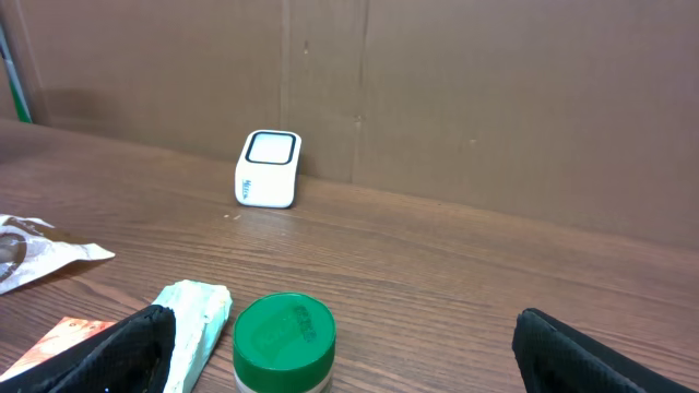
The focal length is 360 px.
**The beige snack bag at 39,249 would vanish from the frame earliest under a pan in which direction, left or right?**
right

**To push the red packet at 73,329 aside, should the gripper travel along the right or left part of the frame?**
left

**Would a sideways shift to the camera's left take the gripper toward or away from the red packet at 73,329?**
toward

